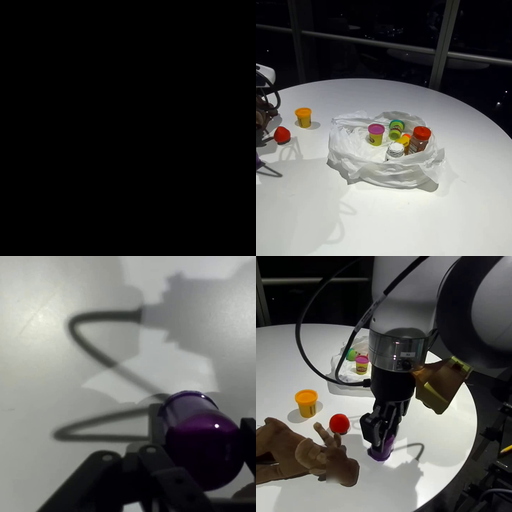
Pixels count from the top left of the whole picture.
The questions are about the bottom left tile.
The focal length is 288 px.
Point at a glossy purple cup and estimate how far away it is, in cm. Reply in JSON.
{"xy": [202, 453], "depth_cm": 15.2}
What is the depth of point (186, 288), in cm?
18.1
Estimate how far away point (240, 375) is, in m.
0.198
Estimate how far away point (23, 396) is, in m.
0.196
